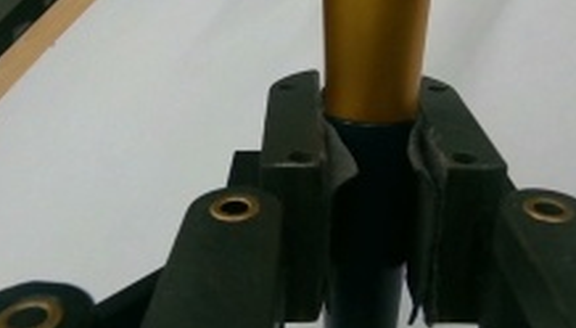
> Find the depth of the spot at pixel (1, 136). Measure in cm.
34cm.
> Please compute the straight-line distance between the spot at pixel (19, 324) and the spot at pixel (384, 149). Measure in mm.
55mm.
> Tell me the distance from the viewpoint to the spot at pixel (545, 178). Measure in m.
0.17m.
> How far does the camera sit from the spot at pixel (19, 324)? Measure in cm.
6cm.
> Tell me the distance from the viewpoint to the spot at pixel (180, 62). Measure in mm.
301mm.
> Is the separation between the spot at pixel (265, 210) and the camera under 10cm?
Yes.
